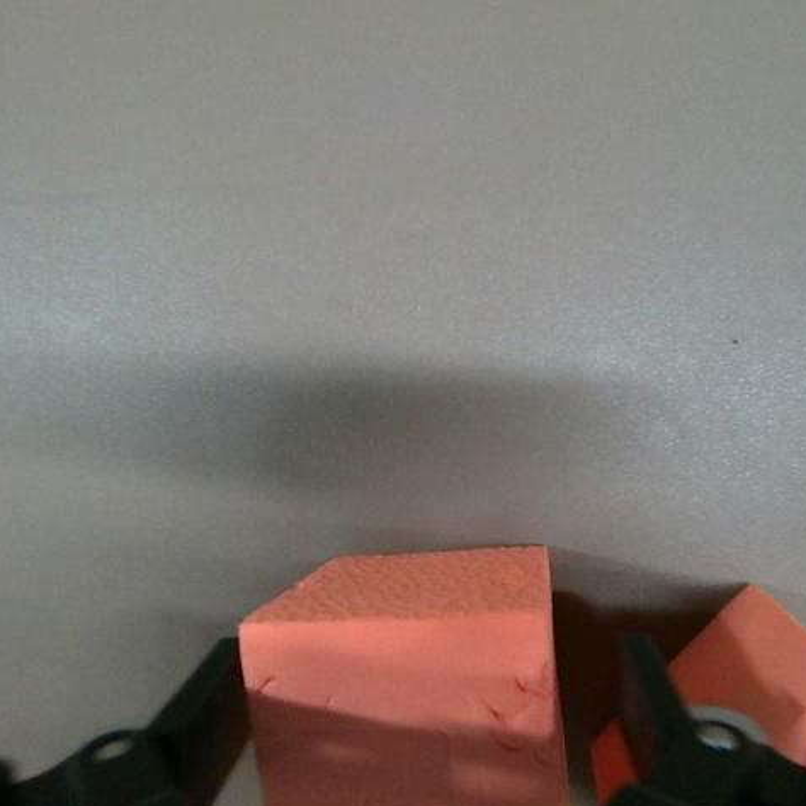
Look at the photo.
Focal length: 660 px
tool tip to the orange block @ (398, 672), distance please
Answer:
approx. 4.5 centimeters
